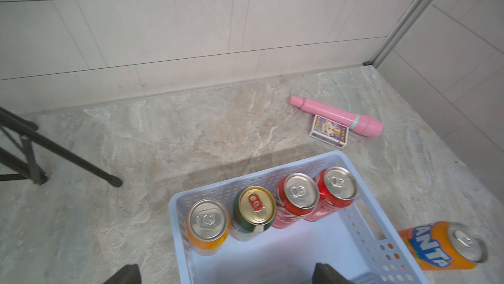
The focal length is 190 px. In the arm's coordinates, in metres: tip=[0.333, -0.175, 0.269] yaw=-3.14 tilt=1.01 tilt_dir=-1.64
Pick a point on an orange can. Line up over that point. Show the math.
Orange can: pixel (207, 224)
Spot straight below the gripper: (212, 279)
Gap right in the image ≈ -0.011 m
Gap up in the image ≈ 0.056 m
Image right, in the arm's axes = (cos(yaw), sin(yaw)) = (cos(-3.14), sin(-3.14)) = (-1.000, -0.002)
Image up, in the arm's axes = (-sin(yaw), cos(yaw)) = (0.002, -1.000)
Move = gap right × image right + gap up × image up = -0.011 × (-1.000, -0.002) + 0.056 × (0.002, -1.000) = (0.011, -0.056) m
New position = tip + move = (0.333, -0.175) + (0.011, -0.056) = (0.344, -0.231) m
Distance to move = √(0.011² + (-0.056)²) = 0.057 m
Already lined up (within 0.02 m)? 0.057 ≥ 0.02, so no
